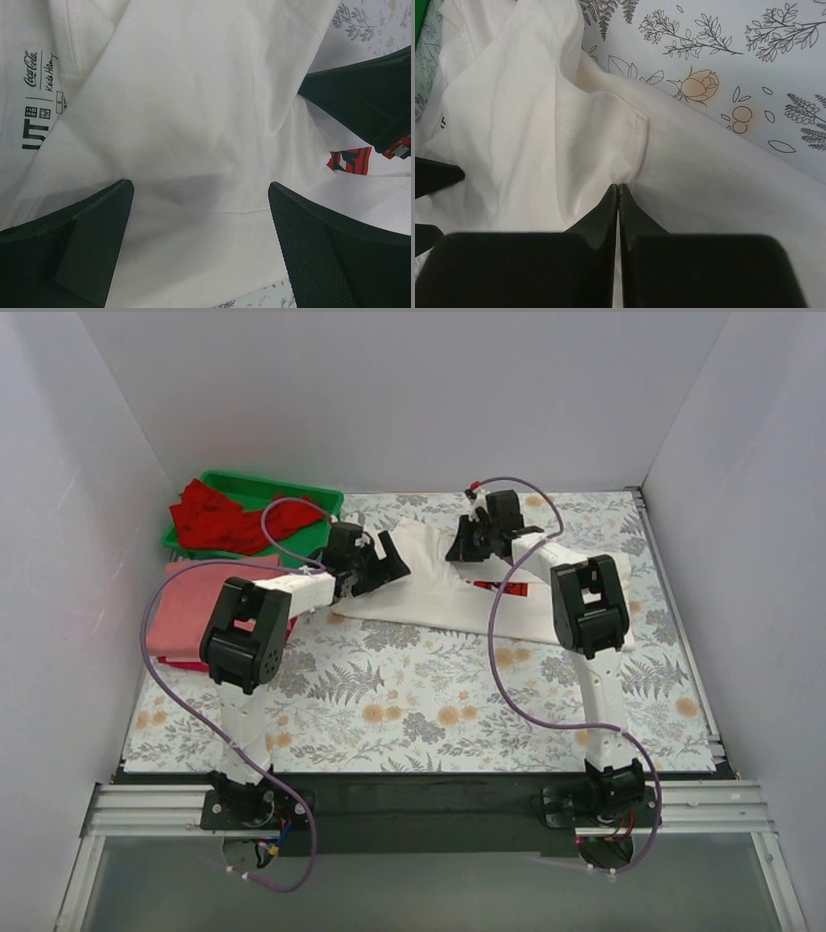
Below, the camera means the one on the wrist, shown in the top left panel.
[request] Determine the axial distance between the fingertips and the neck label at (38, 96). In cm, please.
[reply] 1.7 centimeters
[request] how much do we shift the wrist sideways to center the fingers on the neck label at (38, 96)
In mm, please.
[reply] 76 millimeters to the left
